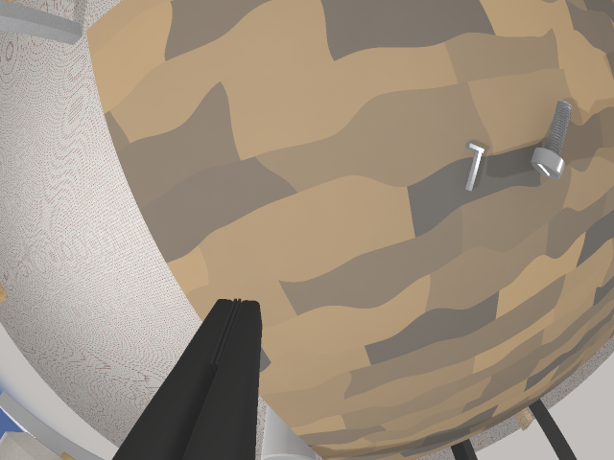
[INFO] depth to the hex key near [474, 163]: 15.5 cm
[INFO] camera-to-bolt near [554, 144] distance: 13.0 cm
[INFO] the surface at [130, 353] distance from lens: 129.1 cm
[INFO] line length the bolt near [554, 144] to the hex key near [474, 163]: 8.3 cm
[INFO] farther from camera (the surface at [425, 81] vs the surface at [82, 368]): the surface at [82, 368]
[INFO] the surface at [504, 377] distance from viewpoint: 25.7 cm
